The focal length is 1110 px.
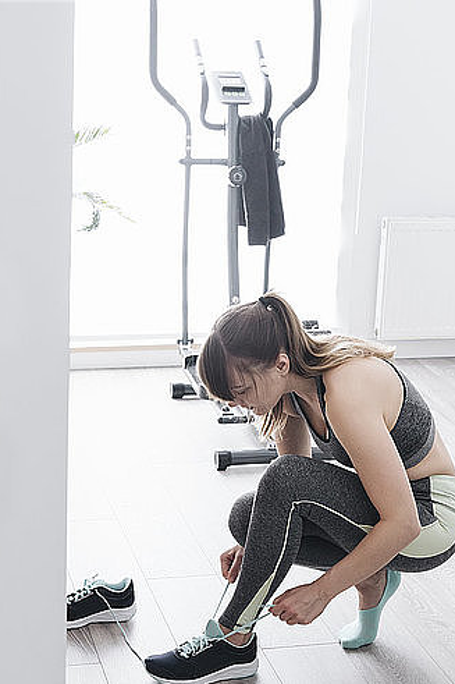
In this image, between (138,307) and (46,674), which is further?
(138,307)

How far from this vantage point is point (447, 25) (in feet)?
13.9

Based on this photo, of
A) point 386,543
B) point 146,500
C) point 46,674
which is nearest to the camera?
point 46,674

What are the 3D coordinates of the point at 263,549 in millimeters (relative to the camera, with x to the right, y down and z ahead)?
(67, 384, 2076)

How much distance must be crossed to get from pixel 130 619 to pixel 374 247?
7.71ft

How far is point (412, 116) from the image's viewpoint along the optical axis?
4315 millimetres

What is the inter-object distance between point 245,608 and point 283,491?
246 mm

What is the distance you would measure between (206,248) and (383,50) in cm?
101

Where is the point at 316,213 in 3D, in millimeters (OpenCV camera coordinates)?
(354, -509, 4426)

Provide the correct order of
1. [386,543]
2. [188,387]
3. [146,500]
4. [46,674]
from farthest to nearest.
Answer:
[188,387] > [146,500] > [386,543] > [46,674]

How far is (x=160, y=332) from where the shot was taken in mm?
4377

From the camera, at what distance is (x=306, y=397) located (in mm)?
2164

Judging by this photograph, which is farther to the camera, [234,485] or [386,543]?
[234,485]

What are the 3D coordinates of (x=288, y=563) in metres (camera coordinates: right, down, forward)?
(0.11, 0.41, 2.10)

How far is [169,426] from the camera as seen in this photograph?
367 centimetres

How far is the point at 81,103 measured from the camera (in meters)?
4.09

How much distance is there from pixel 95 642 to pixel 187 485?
903 millimetres

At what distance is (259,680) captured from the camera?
2.23 m

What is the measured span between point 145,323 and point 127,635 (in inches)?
83.1

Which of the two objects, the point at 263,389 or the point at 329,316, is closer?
the point at 263,389

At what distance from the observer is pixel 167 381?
415 cm

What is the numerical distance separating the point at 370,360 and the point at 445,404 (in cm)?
191

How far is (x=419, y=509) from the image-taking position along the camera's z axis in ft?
7.09
